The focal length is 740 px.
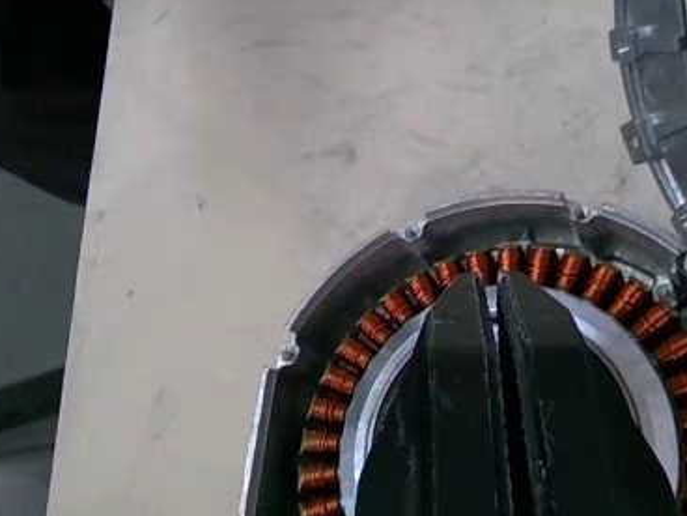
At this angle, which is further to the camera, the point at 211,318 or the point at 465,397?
the point at 211,318

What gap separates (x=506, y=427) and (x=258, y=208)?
140 mm

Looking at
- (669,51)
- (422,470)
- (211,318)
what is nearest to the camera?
(422,470)

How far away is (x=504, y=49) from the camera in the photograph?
196mm

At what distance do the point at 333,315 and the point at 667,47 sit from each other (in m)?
0.080

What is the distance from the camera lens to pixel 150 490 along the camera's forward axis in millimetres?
182

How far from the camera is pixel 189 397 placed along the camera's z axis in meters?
0.189

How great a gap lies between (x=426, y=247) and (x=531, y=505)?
0.282ft

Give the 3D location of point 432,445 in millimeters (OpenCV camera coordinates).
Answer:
(8, 17, 69)

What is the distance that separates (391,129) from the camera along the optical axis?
7.92 inches

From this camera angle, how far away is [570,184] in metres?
0.170

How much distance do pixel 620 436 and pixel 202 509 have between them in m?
0.126

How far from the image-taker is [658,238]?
0.126 metres

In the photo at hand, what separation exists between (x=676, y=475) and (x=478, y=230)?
5.7cm

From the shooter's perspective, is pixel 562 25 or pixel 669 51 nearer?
pixel 669 51

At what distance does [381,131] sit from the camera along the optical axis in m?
0.202

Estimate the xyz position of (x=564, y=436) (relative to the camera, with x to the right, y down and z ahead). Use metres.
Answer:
(0.020, 0.016, 0.068)

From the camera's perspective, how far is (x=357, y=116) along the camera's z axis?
0.208 meters

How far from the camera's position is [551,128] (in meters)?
0.179

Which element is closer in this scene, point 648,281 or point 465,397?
point 465,397

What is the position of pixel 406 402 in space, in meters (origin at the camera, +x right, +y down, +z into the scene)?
(0.007, 0.014, 0.076)

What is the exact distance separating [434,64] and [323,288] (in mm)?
88

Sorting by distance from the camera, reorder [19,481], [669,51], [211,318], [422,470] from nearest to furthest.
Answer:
[422,470]
[669,51]
[211,318]
[19,481]
